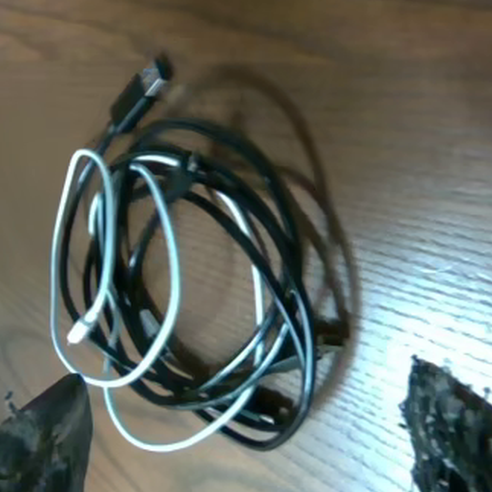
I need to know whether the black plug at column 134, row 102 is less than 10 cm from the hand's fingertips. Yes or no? No.
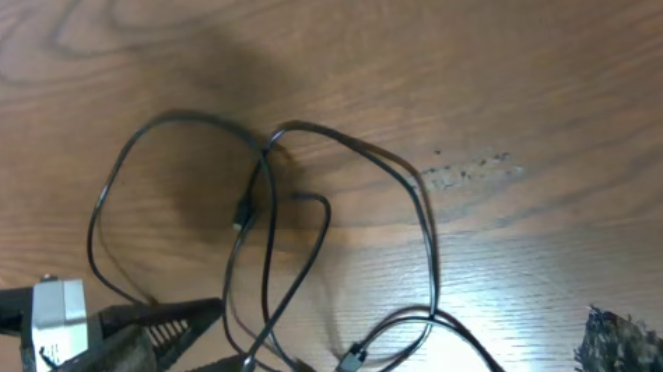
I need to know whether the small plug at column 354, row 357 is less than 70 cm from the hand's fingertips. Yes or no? Yes.
